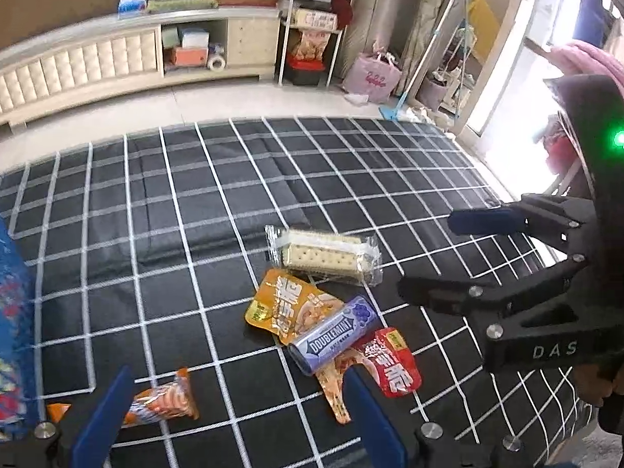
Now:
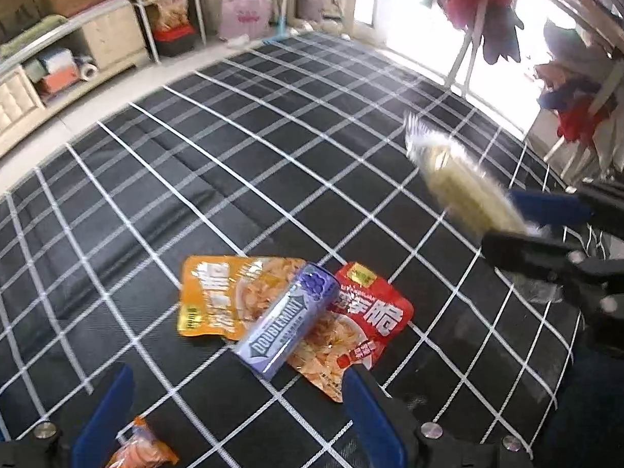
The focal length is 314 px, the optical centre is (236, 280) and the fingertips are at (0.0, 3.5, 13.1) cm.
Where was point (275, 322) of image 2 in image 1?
[330, 332]
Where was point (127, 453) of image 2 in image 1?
[162, 394]
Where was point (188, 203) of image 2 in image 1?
[286, 226]
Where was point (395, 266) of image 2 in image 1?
[421, 345]
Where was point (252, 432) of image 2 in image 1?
[265, 421]
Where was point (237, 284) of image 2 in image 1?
[303, 304]
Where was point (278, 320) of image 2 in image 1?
[332, 331]
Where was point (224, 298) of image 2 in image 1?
[289, 309]
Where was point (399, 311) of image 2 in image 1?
[410, 379]
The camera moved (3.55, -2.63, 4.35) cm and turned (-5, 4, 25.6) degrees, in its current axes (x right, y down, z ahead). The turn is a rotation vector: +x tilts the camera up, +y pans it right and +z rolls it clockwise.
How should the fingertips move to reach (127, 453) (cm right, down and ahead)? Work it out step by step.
Match in image 1: (162, 394)
Lens distortion: too large to triangulate
Depth ≈ 15.8 cm
Right of the camera ≈ -6.5 cm
Down from the camera ≈ 10.3 cm
From the fingertips = (right, down, depth) − fingertips = (-6.5, 10.3, 15.8) − (0.0, 3.5, 13.1) = (-6.5, 6.8, 2.7) cm
Is that point where the fingertips would close? no
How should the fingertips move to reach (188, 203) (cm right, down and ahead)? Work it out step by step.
Match in image 1: (286, 226)
Lens distortion: small
Without the rotation = (286, 226) rotated by (5, -4, -25.6) degrees = (231, 187)
Parallax in x = 231 − 188 = 43 px
Pixels from centre = 231 − 236 = -5 px
Depth = (focal length × move right − pixels from centre × move ahead) ÷ parallax = (314 × 3.55 − (-5) × 4.35) ÷ 43 = (1114.7 − (-21.75)) ÷ 43 = 1136.45 ÷ 43 = 26.4 cm
Right of the camera ≈ -4.1 cm
Down from the camera ≈ -6.6 cm
From the fingertips = (right, down, depth) − fingertips = (-4.1, -6.6, 26.4) − (0.0, 3.5, 13.1) = (-4.1, -10.1, 13.3) cm
Is that point where the fingertips would close? no
